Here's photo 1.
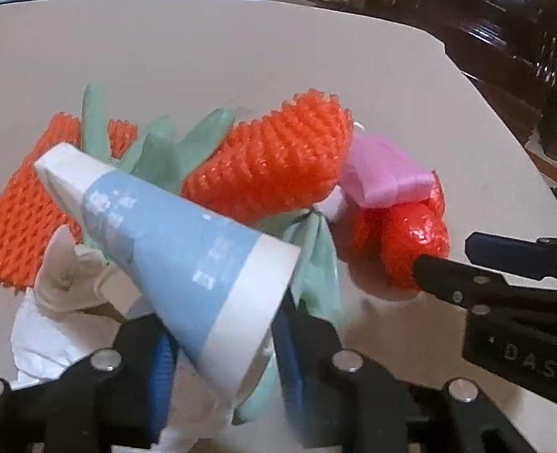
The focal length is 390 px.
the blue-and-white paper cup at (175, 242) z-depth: 9.1 cm.
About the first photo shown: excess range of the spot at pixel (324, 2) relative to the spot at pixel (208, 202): 178.7 cm.
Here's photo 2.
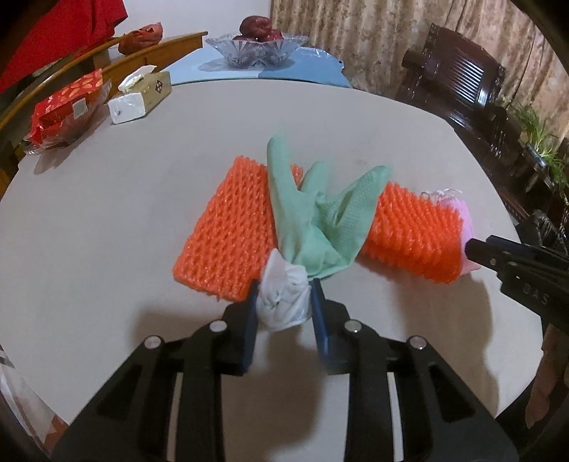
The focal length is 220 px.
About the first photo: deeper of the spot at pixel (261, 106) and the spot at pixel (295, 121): The spot at pixel (261, 106).
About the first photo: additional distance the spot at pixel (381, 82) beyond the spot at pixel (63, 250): 23.7 cm.
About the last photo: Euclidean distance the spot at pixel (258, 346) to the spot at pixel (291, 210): 9.5 cm.
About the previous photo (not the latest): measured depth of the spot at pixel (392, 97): 37.7 cm.
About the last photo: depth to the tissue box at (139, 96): 25.4 cm.
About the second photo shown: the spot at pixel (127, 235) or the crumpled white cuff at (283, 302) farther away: The spot at pixel (127, 235).
